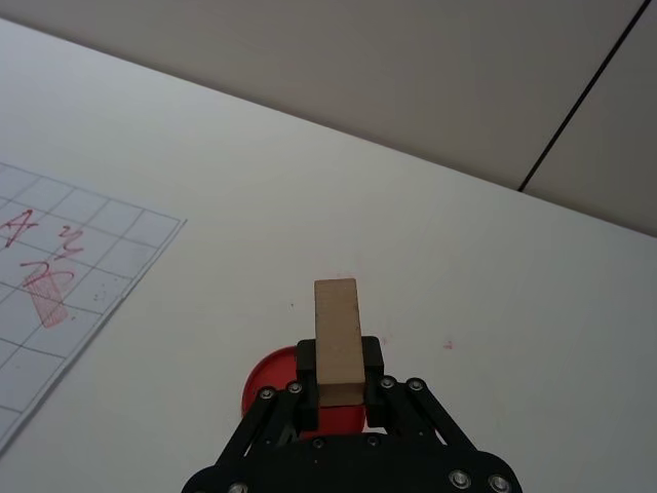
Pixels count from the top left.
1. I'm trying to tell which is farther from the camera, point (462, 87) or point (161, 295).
point (462, 87)
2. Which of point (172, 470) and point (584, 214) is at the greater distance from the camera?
point (584, 214)
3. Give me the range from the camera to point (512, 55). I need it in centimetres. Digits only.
33.0
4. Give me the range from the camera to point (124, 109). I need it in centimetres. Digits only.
34.1
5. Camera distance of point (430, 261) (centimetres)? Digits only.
29.7
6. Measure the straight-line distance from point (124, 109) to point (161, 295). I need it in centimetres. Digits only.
19.8
